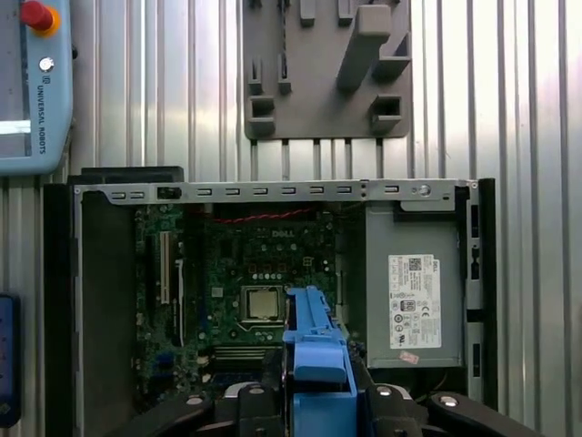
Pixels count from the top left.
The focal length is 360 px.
- What is the distance between the camera and the surface at [452, 299]?
A: 29.5 centimetres
B: 15.7 centimetres
C: 8.3 centimetres
- A
- How much farther from the viewer is the surface at [348, 87] than the surface at [447, 270]?
A: 7.0 centimetres
B: 3.3 centimetres
C: 15.3 centimetres
D: 1.5 centimetres
- C
- How far into the scene is the surface at [129, 198], counting from the camera?
A: 43.8 centimetres
B: 28.1 centimetres
- B
- Camera distance of the surface at [357, 38]?
A: 20.8 centimetres
B: 49.3 centimetres
C: 32.1 centimetres
- C
